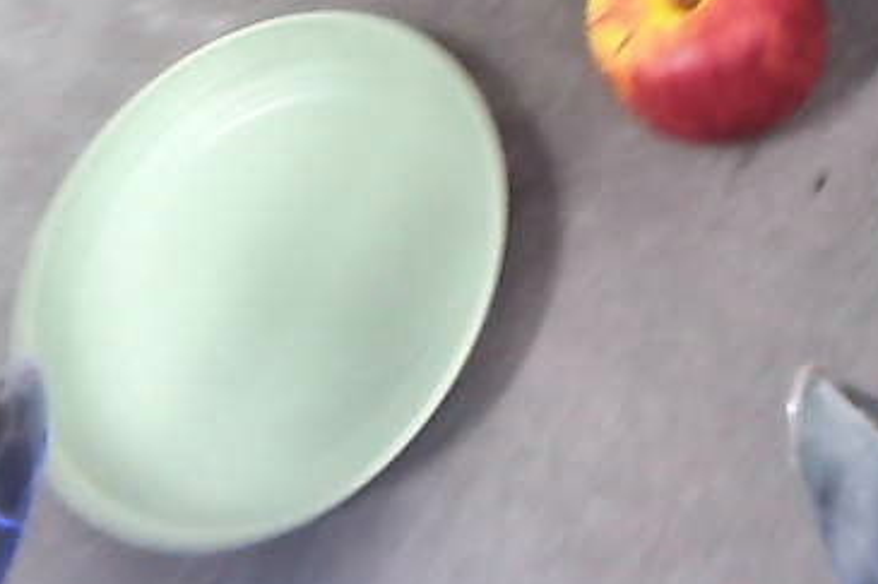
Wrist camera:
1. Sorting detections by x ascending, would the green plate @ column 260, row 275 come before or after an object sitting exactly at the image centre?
before
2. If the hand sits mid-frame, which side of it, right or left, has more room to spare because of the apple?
left
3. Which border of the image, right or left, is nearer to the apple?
right
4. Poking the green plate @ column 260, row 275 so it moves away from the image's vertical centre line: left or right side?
right
